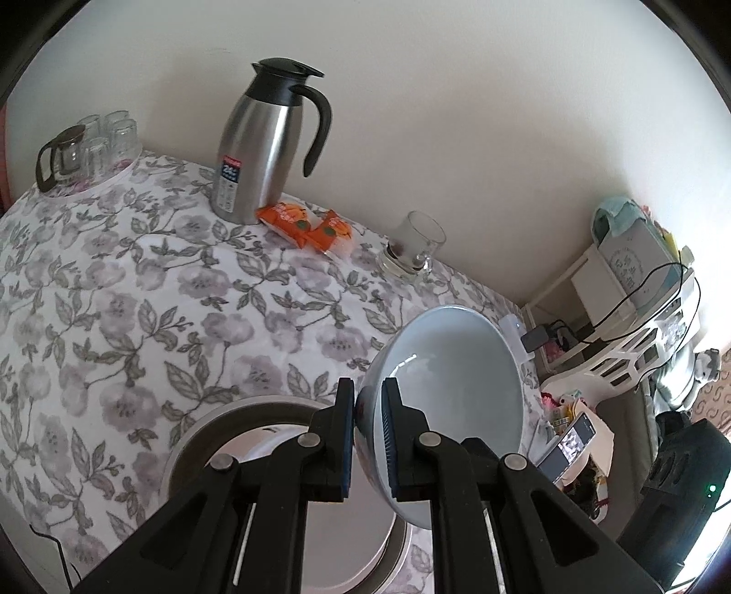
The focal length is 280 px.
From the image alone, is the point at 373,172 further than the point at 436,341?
Yes

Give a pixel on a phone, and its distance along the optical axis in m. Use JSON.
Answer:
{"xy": [566, 447], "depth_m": 0.379}

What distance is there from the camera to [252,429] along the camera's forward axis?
8.85 inches

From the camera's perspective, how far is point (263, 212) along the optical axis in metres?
0.41

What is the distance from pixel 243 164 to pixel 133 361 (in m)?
0.31

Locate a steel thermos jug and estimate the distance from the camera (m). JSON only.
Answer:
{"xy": [264, 146], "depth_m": 0.335}

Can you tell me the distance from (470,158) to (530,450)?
57.9 cm

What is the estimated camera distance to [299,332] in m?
0.37

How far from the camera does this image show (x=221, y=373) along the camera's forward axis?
29.0 cm

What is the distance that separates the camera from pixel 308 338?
368 mm

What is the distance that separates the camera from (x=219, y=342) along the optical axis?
1.011 ft

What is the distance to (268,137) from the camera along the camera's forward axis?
327 millimetres

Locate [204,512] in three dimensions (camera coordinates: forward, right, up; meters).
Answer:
(0.046, -0.038, -0.047)

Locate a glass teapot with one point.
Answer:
[69,158]

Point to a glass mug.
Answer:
(414, 249)

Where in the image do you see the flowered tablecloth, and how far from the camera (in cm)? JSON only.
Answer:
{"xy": [136, 297], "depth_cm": 27.9}

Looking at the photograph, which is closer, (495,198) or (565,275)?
(495,198)

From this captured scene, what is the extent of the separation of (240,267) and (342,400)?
337 millimetres

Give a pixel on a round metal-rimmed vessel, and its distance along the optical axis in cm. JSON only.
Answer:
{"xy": [205, 438], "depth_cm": 19.8}

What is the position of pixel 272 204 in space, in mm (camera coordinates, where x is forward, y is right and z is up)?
(432, -156, 185)

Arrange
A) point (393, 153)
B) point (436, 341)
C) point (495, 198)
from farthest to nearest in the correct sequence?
point (495, 198) → point (393, 153) → point (436, 341)

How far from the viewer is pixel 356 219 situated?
23.15 inches
